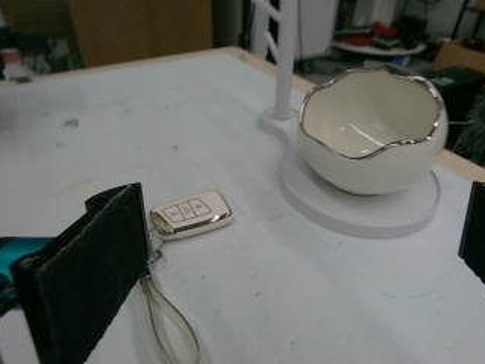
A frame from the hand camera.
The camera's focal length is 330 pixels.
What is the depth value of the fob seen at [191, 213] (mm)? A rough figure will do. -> 288 mm.
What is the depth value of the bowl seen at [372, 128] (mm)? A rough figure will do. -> 356 mm.
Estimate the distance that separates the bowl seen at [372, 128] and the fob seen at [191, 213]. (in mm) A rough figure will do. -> 210 mm.
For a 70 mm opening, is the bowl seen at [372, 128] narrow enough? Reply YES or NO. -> NO.
